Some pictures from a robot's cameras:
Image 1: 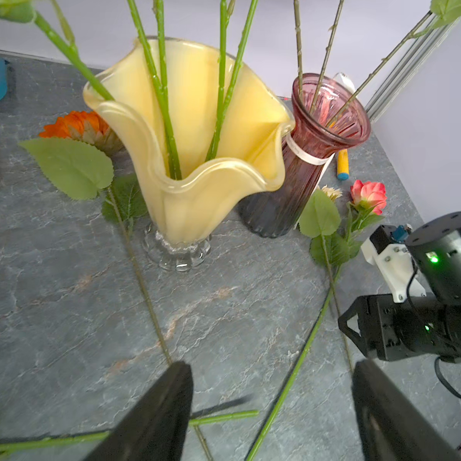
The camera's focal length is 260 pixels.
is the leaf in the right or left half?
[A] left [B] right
[A] left
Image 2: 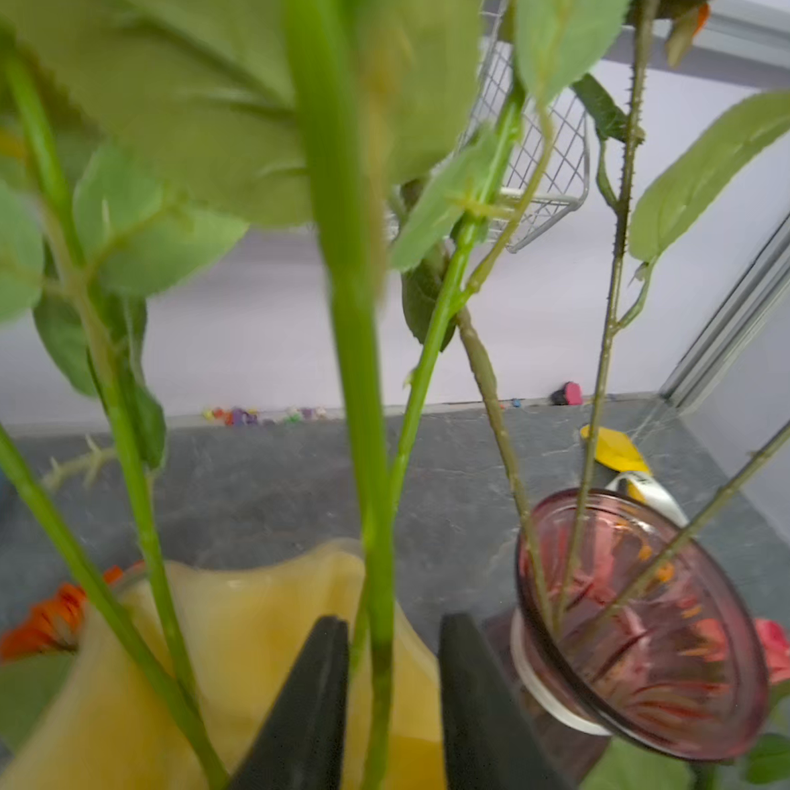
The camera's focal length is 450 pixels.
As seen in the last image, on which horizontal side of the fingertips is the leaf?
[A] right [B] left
[A] right
